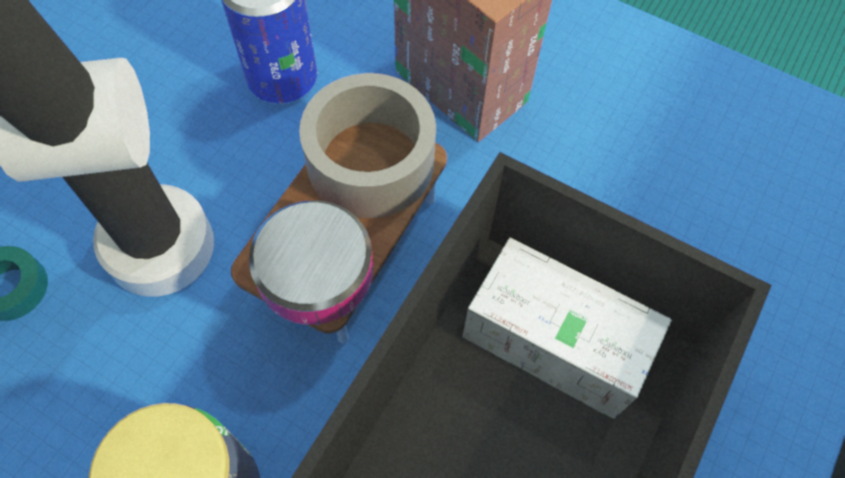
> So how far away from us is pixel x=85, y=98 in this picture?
about 41.5 centimeters
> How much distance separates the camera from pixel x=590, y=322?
about 52.9 centimeters
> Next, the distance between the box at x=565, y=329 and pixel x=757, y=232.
about 22.8 centimeters
